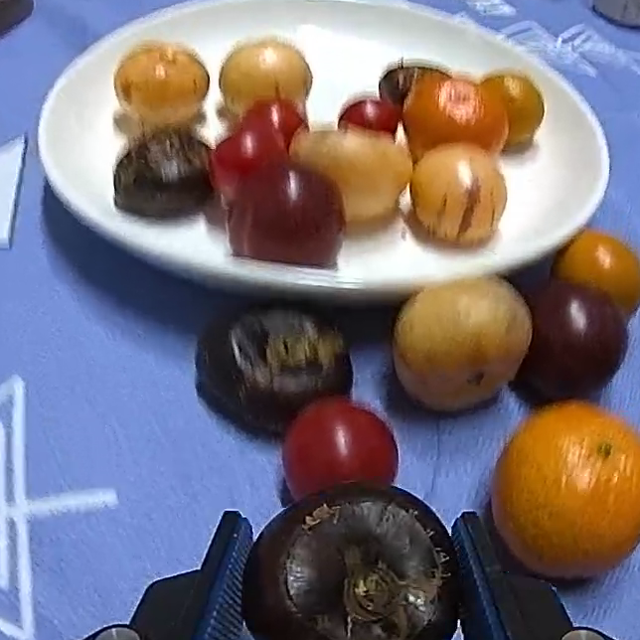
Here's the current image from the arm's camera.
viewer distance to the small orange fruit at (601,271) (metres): 0.20
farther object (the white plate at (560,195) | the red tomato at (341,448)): white plate
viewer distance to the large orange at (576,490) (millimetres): 141
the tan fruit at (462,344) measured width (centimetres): 4
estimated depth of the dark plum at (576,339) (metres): 0.18
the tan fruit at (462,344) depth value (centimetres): 17
